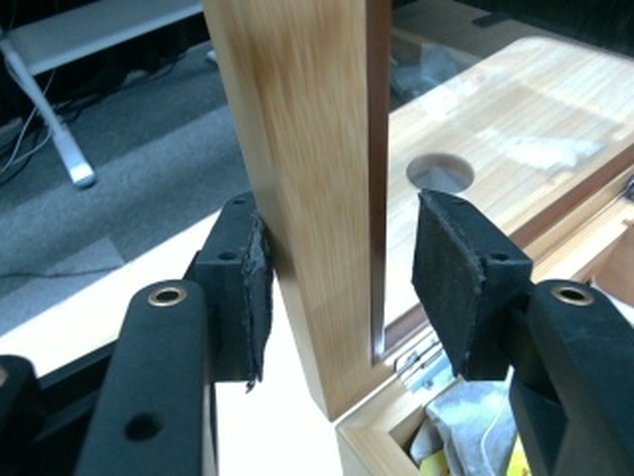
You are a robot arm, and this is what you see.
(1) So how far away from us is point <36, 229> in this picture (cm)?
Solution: 130.5
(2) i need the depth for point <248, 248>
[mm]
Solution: 85
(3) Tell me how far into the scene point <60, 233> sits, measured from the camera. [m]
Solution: 1.282
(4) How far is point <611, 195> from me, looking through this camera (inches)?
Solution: 7.5
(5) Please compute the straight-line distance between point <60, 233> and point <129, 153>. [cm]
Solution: 39.2
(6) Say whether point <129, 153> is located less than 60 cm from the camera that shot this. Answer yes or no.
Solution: No.
